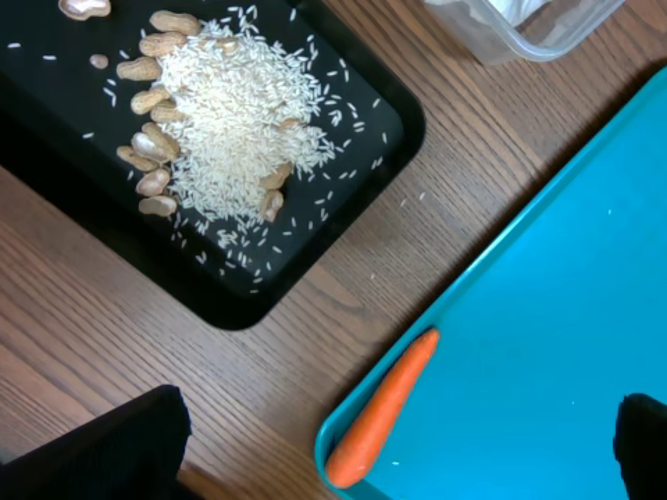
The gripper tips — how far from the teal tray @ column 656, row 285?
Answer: Roughly 31.2 centimetres.
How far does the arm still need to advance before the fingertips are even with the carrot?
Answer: I'd say 15.4 centimetres.
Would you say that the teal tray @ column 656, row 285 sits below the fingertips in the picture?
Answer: No.
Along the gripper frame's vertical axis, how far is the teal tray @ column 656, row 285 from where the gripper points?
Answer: The TCP, moving up or down in gripper coordinates to center on the teal tray @ column 656, row 285, needs to go 10.1 centimetres down.
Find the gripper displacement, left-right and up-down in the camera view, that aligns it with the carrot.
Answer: Just 3.3 centimetres to the left and 19.8 centimetres down.
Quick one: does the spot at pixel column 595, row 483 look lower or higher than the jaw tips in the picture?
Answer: The spot at pixel column 595, row 483 is lower in the picture.
